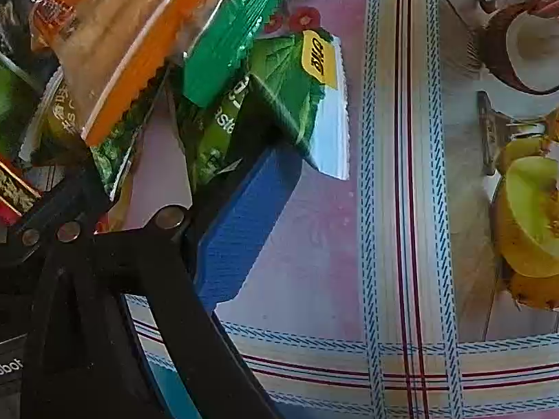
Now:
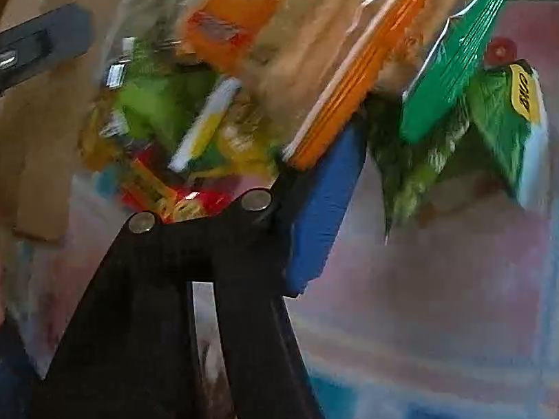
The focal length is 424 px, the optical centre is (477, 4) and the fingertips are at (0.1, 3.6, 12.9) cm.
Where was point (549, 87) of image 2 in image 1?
[351, 53]
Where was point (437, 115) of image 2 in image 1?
[221, 76]
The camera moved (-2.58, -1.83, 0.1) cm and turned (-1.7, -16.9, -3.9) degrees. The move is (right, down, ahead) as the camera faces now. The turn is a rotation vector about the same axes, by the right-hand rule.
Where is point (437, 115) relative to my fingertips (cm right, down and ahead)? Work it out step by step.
Same point in image 1: (221, 76)
Lens distortion: significant, but it mostly cancels in the depth
Corrected for the turn = (221, 76) rotated by (1.7, 16.9, 3.9) degrees = (367, 44)
Shift in y = 44 - 115 = -71 px
Pixels from centre = 44 - 4 = 40 px
Depth = (focal length * move down - pixels from centre * move ahead) / shift = (424 * (-1.83) - 40 * 0.1) / (-71) = (-775.92 - 4) / (-71) = -779.92 / (-71) = 11.0 cm
Right of the camera = (x - centre x) * depth / focal length = (437 - 477) * 11.0 / 424 = -1.0 cm
Down from the camera = (y - centre y) * depth / focal length = (115 - 4) * 11.0 / 424 = 2.9 cm
From the fingertips = (right, down, depth) - fingertips = (-1.0, 2.9, 11.0) - (0.1, 3.6, 12.9) = (-1.1, -0.7, -1.9) cm
Between the fingers? maybe
